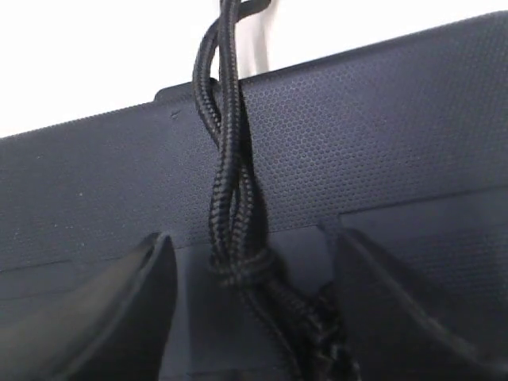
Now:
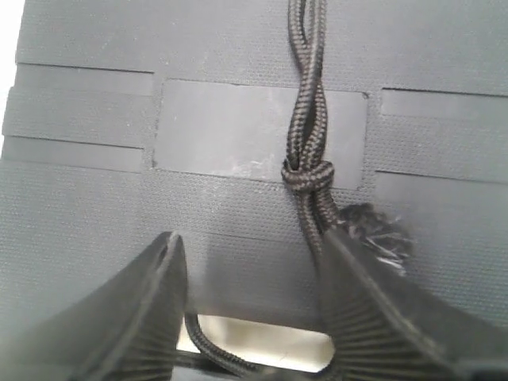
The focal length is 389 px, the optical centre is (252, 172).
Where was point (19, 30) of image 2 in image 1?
out of view
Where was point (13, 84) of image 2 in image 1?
out of view
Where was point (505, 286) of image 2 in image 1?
out of view
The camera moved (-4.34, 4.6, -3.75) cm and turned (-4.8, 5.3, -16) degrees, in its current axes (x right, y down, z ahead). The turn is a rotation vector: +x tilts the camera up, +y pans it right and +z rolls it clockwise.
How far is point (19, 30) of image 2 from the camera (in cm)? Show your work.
Same point in image 1: out of view, so can't triangulate
Depth by eye: about 19.8 cm
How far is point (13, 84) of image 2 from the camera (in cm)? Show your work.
Same point in image 1: out of view, so can't triangulate
Depth by eye: about 19.5 cm
